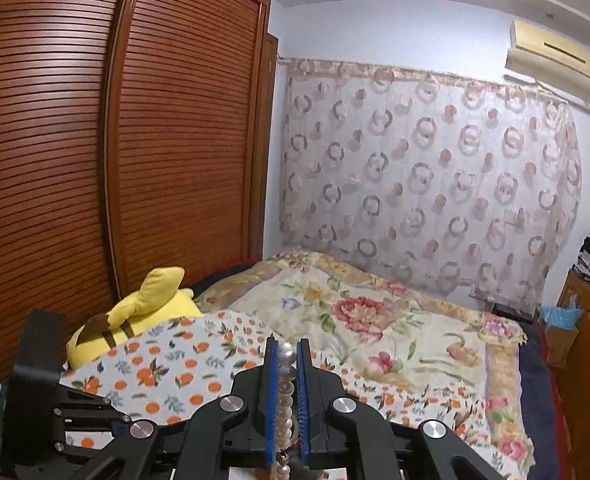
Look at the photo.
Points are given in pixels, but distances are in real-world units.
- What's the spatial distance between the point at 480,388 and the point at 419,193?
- Around 1.450 m
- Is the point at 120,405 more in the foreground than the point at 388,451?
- No
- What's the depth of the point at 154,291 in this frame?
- Around 0.643 m
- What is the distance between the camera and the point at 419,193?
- Around 1.894 m
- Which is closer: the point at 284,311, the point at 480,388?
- The point at 480,388
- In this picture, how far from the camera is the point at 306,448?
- Around 0.062 m
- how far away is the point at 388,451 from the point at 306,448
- Around 0.022 m
